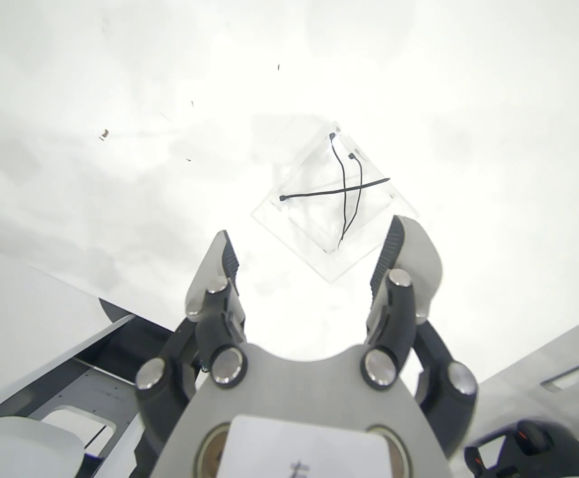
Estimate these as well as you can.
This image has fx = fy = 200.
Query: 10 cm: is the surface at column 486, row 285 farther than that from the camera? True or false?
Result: True
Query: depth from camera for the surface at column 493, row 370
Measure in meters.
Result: Roughly 0.257 m
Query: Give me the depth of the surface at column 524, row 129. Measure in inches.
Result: Roughly 6.1 in
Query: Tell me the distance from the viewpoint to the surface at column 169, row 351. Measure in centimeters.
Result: Roughly 7.4 cm
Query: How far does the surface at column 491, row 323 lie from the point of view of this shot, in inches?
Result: Roughly 9.0 in
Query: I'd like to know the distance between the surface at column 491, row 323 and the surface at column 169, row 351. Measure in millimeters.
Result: Roughly 310 mm
